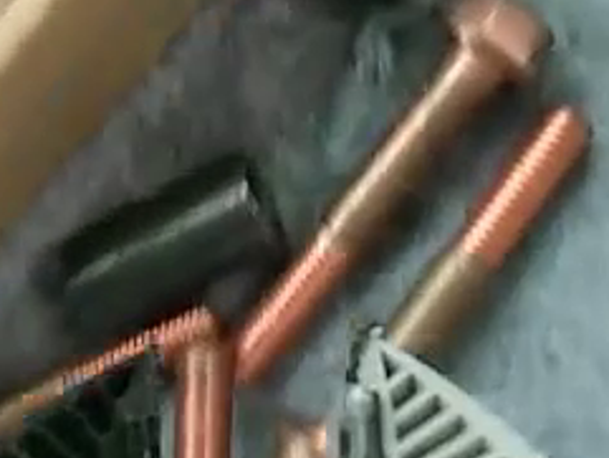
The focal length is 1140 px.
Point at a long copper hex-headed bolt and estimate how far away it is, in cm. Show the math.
Location: (504, 41)
Edge pixels: (297, 337), (517, 4)
Apparent span = √((517 - 297)² + (337 - 4)²) = 399 px
Physical span ≈ 6.5 cm
Distance = focal length × physical span / apparent span = 1140 × 6.5 / 399 = 18.6 cm
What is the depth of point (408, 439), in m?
0.111
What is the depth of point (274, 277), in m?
0.194
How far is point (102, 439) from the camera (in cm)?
11.6
